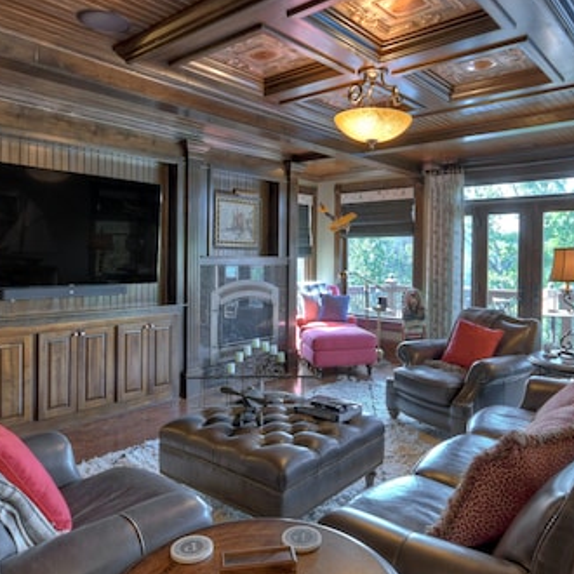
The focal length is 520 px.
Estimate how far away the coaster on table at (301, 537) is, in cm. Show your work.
Opposite edges: (280, 539), (322, 539)
Physical size ≈ 11.4 cm
Size in pixels = 322 - 280 = 42 px
Distance = focal length * physical size / size in pixels = 520 * 11.4 / 42 = 141.1 cm
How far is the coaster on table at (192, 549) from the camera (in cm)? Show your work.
Opposite edges: (169, 553), (214, 545)
Physical size ≈ 12.0 cm
Size in pixels = sqrt((214 - 169)^2 + (553 - 545)^2) = 46 px
Distance = focal length * physical size / size in pixels = 520 * 12.0 / 46 = 135.7 cm
